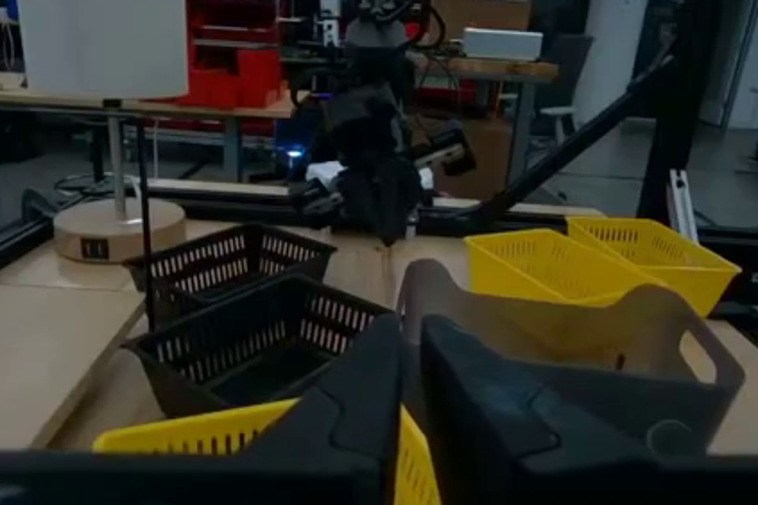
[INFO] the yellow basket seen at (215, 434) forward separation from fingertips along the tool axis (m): 0.153
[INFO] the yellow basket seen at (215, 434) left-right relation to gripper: left
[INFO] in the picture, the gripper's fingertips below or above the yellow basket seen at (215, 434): above
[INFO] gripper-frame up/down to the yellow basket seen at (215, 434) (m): down by 0.140
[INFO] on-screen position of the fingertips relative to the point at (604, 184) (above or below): below
